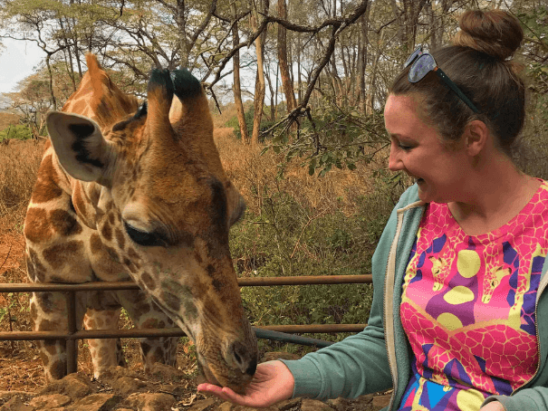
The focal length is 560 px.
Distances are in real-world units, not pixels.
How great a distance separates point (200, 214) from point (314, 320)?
10.2 ft

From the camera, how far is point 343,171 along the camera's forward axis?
10251 mm

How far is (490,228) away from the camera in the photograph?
4.96ft

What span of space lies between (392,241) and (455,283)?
0.26 meters

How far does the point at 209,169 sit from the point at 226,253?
34 cm

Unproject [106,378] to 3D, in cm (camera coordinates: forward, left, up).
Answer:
(339, 100, -104)

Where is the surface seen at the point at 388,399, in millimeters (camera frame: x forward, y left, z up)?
(3128, -640, -1090)

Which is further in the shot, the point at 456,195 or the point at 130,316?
the point at 130,316

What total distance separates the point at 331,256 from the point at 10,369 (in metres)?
3.19

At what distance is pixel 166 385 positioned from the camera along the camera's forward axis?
10.8ft

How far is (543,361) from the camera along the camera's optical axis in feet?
4.38

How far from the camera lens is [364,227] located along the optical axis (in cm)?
674

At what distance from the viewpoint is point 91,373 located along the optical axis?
4519 millimetres

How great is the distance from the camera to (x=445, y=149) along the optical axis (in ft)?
4.83

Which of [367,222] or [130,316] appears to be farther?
[367,222]

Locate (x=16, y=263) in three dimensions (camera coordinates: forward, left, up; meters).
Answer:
(7.34, 3.31, -0.75)

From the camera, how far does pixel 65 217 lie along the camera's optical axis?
2.95 meters

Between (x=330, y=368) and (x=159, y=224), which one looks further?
(x=159, y=224)

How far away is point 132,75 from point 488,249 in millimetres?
25553

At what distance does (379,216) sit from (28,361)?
13.2 feet

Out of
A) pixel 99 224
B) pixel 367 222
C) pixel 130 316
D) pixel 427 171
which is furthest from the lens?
pixel 367 222

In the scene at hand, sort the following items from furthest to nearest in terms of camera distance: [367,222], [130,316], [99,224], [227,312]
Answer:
[367,222] > [130,316] > [99,224] > [227,312]

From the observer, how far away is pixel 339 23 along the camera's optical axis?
16.6 feet
